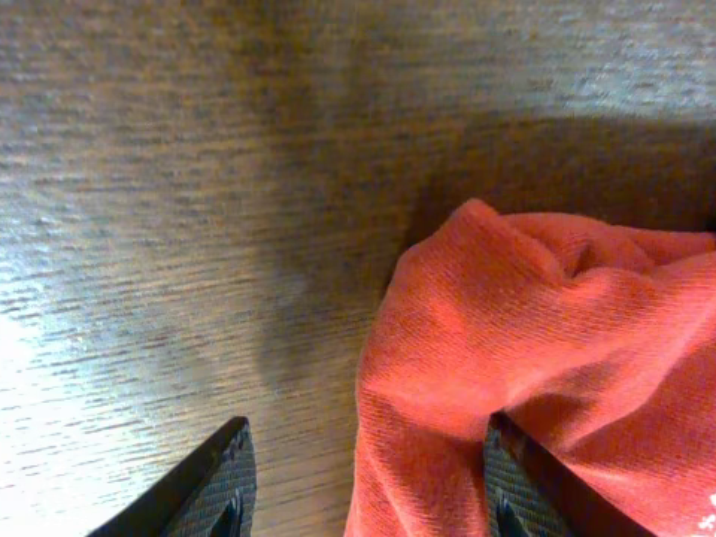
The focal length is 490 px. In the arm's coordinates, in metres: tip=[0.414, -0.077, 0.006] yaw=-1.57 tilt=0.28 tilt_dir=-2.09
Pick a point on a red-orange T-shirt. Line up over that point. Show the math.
Red-orange T-shirt: pixel (610, 358)
Going straight down, the gripper lands at: (369, 441)
Gap right in the image: about 0.048 m
Gap up in the image: about 0.014 m
Image right, in the arm's axes = (cos(yaw), sin(yaw)) = (cos(-1.57), sin(-1.57)) = (0.001, -1.000)
Image up, in the arm's axes = (-sin(yaw), cos(yaw)) = (1.000, 0.001)
Move = gap right * image right + gap up * image up = 0.048 * (0.001, -1.000) + 0.014 * (1.000, 0.001) = (0.014, -0.048) m
New position = tip + move = (0.414, -0.077) + (0.014, -0.048) = (0.428, -0.125) m
Distance to move = sqrt(0.014^2 + (-0.048)^2) = 0.050 m
Lined up before the move (within 0.02 m)? 0.050 >= 0.02, so no
